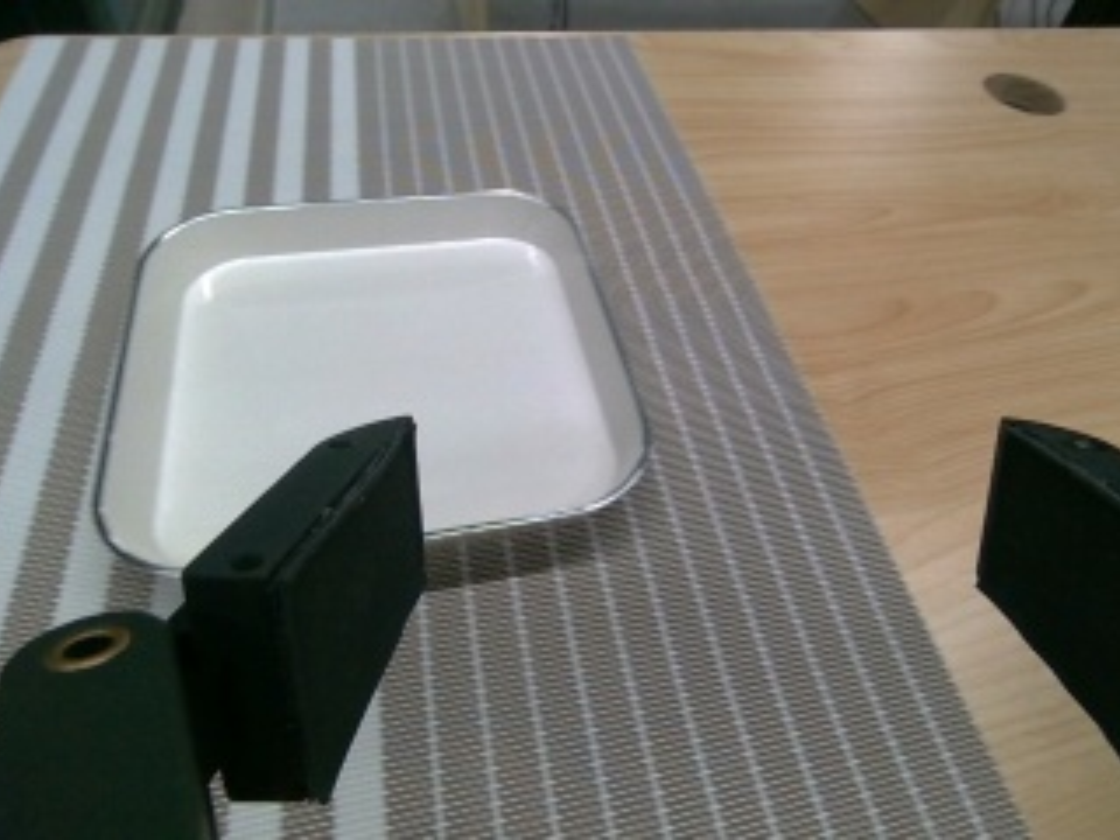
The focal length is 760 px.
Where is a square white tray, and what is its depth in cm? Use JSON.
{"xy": [369, 376], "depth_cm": 25.5}
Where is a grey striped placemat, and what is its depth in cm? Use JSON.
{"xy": [736, 698], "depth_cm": 20.0}
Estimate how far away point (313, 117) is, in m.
0.349
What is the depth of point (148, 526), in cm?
20.6
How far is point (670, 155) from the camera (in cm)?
36.2
